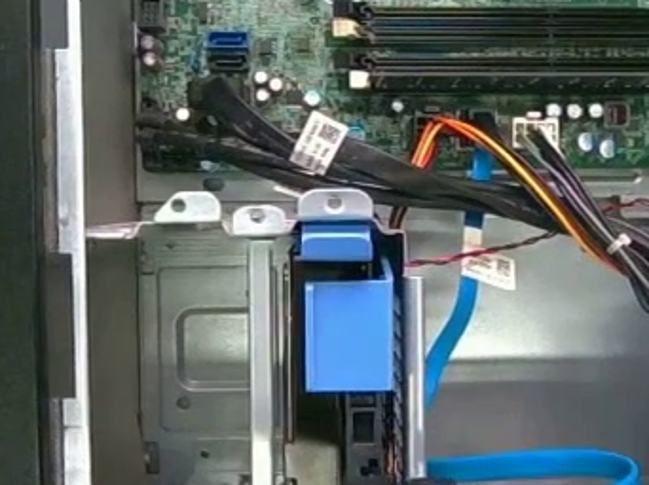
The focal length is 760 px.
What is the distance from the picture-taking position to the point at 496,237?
0.280 metres

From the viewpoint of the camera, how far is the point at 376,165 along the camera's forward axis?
25.1 cm

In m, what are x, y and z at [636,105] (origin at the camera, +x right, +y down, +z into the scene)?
(0.135, -0.060, 0.319)

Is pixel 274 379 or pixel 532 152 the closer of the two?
pixel 274 379

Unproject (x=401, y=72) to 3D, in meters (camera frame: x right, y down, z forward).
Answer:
(0.031, -0.069, 0.302)

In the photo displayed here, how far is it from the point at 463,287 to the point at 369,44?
0.361ft

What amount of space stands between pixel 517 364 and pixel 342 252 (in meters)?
0.196

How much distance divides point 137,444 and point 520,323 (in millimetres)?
175

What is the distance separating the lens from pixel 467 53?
0.312 m

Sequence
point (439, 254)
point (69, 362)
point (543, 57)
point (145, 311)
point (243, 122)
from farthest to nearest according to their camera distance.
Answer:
1. point (145, 311)
2. point (543, 57)
3. point (439, 254)
4. point (243, 122)
5. point (69, 362)

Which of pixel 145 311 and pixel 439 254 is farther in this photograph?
pixel 145 311

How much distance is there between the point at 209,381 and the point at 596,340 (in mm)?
177

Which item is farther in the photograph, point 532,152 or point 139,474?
point 139,474

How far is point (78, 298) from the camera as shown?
0.552 feet

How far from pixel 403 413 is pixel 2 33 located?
0.129 meters

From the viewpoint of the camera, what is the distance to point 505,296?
1.124 ft

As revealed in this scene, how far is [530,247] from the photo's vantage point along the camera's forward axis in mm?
340

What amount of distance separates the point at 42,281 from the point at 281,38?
18.4 centimetres

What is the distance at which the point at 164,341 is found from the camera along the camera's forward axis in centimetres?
33.4

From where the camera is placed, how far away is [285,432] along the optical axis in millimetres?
186

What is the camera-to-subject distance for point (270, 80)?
307mm

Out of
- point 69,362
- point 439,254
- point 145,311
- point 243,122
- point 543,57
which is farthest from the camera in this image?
point 145,311

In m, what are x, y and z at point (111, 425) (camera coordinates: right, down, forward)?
(-0.076, 0.065, 0.273)
